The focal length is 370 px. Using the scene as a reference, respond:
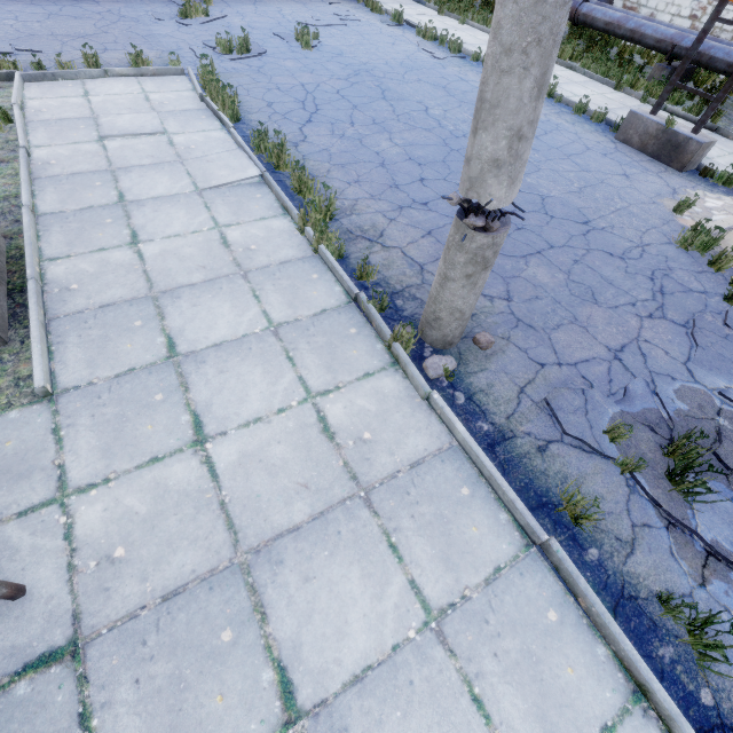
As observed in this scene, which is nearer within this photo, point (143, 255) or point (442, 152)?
point (143, 255)

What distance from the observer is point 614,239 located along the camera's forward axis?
231 inches

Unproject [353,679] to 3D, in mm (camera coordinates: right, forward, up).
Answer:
(-82, 2287, -1955)

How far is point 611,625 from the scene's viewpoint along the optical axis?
8.16 ft

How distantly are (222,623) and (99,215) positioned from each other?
16.7 ft

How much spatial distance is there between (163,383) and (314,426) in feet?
4.85

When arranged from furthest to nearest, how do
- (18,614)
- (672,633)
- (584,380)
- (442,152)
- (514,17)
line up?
(442,152) → (584,380) → (672,633) → (18,614) → (514,17)

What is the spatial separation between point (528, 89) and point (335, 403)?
108 inches

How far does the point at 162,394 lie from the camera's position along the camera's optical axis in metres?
3.34

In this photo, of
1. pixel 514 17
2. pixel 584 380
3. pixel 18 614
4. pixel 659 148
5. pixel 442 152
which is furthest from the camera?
pixel 659 148

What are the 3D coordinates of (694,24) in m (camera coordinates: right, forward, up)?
(12.48, 13.94, 13.00)

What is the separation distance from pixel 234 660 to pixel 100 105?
29.6ft

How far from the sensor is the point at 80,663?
86.5 inches

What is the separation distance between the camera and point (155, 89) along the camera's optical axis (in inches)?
295

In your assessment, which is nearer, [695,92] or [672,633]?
[672,633]

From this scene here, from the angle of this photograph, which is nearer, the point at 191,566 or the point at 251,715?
the point at 251,715

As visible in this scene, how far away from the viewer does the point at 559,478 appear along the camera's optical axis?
3262mm

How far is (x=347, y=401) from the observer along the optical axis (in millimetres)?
3506

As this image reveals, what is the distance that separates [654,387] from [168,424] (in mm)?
4964

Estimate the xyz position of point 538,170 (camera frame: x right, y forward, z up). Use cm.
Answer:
(336, 715, 383)

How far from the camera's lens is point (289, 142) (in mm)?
6707

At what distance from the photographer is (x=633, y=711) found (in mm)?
2340

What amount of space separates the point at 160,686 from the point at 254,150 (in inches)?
272
